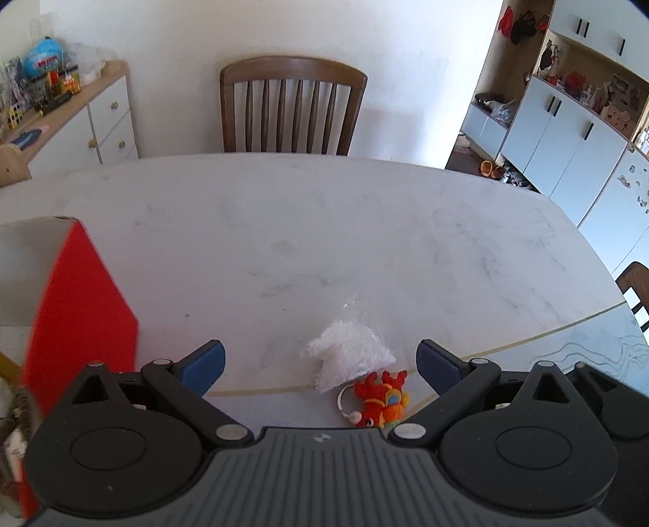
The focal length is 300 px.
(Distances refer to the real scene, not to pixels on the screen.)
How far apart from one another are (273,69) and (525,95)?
2134mm

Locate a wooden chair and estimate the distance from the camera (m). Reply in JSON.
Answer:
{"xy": [292, 69], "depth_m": 0.762}

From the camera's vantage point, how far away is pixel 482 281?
288 mm

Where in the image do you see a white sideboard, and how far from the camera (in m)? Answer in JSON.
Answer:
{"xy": [102, 118], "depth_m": 0.567}

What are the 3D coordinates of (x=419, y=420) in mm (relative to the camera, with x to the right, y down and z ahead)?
(22, 35, 61)

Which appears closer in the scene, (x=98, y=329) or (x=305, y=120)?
(x=98, y=329)

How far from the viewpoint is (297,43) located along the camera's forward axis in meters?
0.757

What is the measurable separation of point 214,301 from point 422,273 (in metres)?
0.190

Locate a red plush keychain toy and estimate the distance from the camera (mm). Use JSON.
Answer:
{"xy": [379, 399], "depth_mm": 182}

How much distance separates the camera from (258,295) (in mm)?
239

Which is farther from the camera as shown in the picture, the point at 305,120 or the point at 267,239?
the point at 305,120

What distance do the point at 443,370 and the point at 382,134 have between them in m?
1.145

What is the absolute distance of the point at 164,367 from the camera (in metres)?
0.089

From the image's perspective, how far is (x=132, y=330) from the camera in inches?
7.30

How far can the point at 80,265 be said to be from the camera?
119 mm

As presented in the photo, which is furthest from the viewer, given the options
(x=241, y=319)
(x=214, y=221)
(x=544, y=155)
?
(x=544, y=155)

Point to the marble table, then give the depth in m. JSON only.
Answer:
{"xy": [365, 243], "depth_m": 0.295}

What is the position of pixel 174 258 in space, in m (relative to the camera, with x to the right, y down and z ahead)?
(-0.132, -0.011, 0.250)

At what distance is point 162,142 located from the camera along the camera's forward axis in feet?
2.966

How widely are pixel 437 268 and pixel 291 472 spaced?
0.900ft

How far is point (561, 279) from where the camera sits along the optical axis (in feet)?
1.040
